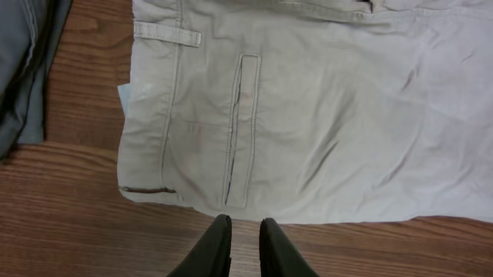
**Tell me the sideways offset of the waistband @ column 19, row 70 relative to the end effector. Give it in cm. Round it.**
Left: 18 cm

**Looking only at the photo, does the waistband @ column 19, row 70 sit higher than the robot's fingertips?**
Yes

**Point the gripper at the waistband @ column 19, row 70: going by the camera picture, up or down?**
Up

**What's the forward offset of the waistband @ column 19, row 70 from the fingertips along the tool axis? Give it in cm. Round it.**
Roughly 13 cm

